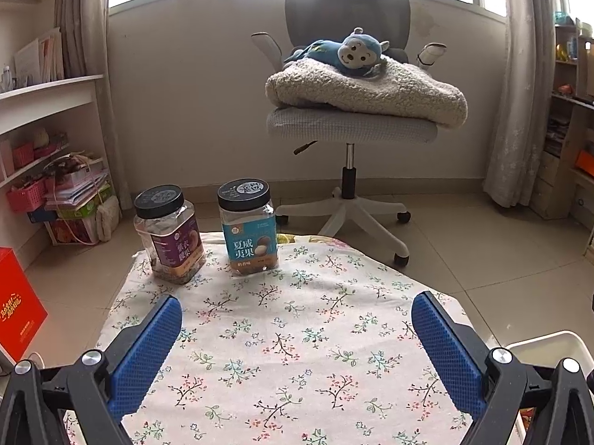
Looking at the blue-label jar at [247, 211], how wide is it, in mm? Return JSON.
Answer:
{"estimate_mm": 92}
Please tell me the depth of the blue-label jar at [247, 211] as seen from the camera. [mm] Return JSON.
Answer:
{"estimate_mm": 469}
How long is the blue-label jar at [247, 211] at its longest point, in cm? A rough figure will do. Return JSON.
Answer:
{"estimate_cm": 17}
